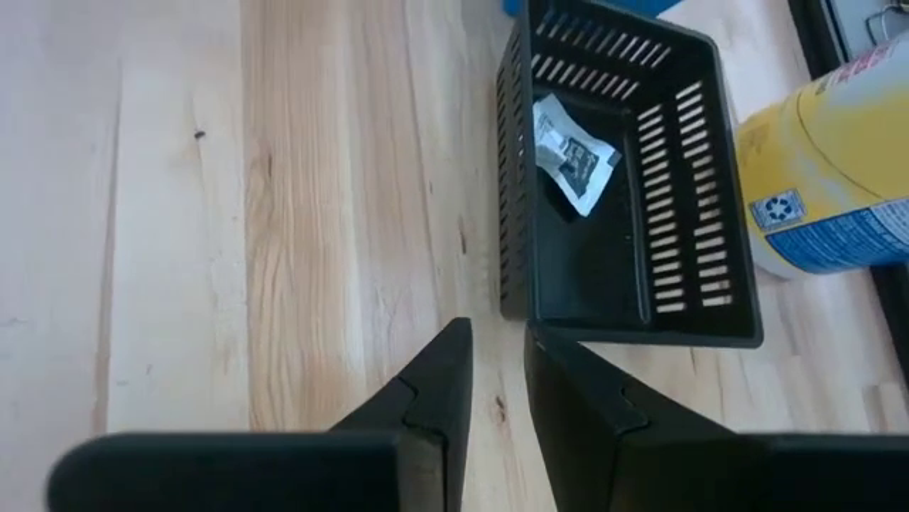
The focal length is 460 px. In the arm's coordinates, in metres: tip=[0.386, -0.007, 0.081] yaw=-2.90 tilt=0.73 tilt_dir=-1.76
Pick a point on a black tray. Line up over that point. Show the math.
Black tray: at (624, 185)
Spot straight below the gripper: (403, 361)
Gap right in the image ≈ 0.122 m
Gap up in the image ≈ 0.099 m
Image right, in the arm's axes = (cos(yaw), sin(yaw)) = (cos(-2.90), sin(-2.90)) = (-0.971, -0.239)
Image up, in the arm's axes = (-sin(yaw), cos(yaw)) = (0.239, -0.971)
Move = gap right × image right + gap up × image up = 0.122 × (-0.971, -0.239) + 0.099 × (0.239, -0.971) = (-0.095, -0.125) m
New position = tip + move = (0.386, -0.007) + (-0.095, -0.125) = (0.291, -0.132) m
Distance to move = √((-0.095)² + (-0.125)²) = 0.157 m
Already lined up (within 0.02 m)? 0.157 ≥ 0.02, so no
